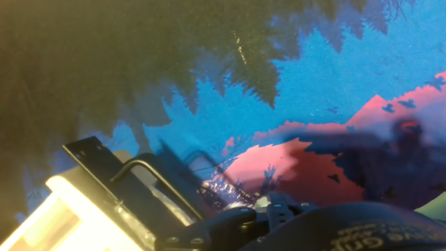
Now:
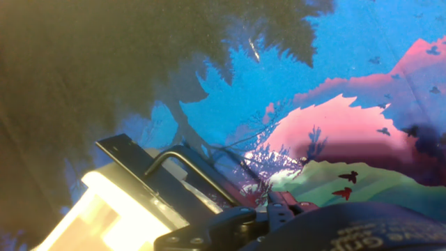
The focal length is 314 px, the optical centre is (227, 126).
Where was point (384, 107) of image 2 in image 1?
[336, 155]
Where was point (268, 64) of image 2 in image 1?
[233, 99]
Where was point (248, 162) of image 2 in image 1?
[204, 191]
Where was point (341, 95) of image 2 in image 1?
[297, 138]
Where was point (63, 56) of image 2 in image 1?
[31, 64]
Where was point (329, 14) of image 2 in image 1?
[294, 60]
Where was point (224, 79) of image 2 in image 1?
[188, 108]
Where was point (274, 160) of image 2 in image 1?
[229, 192]
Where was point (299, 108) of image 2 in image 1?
[257, 145]
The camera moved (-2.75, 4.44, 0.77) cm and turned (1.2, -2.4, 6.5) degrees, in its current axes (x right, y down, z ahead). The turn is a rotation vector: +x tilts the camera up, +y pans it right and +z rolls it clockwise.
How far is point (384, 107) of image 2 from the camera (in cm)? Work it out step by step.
Same point in image 1: (336, 155)
Lens distortion: small
Without the rotation = (336, 155) rotated by (-1.2, 2.4, -6.5) degrees = (354, 149)
Parallax in y = 149 - 107 = 42 px
Pixels from centre = 149 - 126 = 23 px
Depth = (focal length × move down - pixels from centre × move ahead) / parallax = (314 × 4.44 - 23 × 0.77) / 42 = (1394.16 - 17.71) / 42 = 1376.45 / 42 = 32.8 cm
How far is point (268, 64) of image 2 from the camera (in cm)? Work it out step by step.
Same point in image 1: (233, 99)
Lens distortion: small
Without the rotation = (233, 99) rotated by (-1.2, 2.4, -6.5) degrees = (243, 104)
Parallax in y = 104 - 64 = 40 px
Pixels from centre = 104 - 126 = -22 px
Depth = (focal length × move down - pixels from centre × move ahead) / parallax = (314 × 4.44 - (-22) × 0.77) / 40 = (1394.16 - (-16.94)) / 40 = 1411.1 / 40 = 35.3 cm
